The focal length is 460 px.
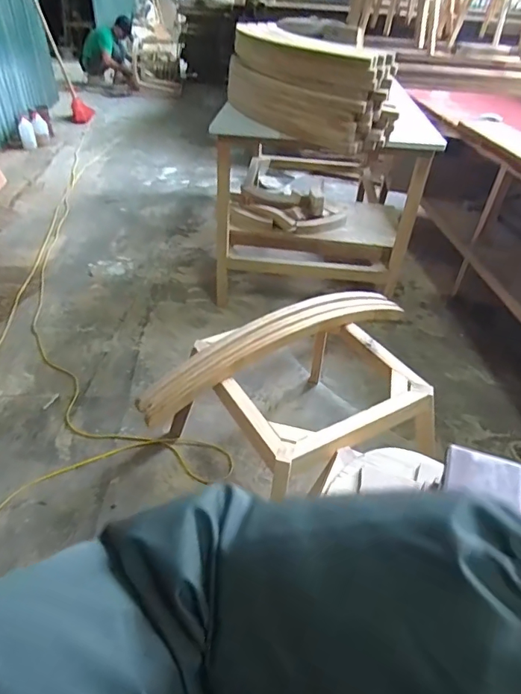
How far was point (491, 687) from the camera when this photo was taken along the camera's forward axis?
0.15 m

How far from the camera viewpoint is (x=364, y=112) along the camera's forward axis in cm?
130.8

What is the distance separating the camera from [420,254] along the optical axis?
2.29 m

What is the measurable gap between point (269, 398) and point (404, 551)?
4.829 feet

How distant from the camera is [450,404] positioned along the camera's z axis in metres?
1.72

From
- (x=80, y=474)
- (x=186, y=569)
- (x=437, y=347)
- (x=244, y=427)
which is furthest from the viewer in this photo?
(x=437, y=347)

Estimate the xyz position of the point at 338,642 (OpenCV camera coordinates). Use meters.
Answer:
(0.031, 0.117, 0.182)

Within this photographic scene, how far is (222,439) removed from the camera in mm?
1445

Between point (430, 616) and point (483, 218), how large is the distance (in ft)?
7.09

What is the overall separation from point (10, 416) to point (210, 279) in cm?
112.5

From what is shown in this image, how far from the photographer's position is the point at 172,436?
1.46 meters

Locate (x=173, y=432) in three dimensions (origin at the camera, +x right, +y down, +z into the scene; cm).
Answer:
(-27.6, 27.1, 145.7)

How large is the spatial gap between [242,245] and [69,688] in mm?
2010

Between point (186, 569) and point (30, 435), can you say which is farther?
point (30, 435)

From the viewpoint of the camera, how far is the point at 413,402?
42.95 inches

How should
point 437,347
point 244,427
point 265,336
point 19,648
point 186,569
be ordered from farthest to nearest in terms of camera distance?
point 437,347
point 265,336
point 244,427
point 186,569
point 19,648

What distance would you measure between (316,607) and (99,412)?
4.791ft

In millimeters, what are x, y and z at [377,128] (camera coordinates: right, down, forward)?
(349, -652, 1371)

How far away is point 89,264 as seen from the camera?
2292 mm

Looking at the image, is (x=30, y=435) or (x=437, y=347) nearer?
(x=30, y=435)

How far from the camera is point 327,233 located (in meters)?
2.02

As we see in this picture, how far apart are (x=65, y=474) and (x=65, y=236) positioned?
5.286 feet

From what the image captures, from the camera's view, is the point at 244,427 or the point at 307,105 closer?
the point at 244,427
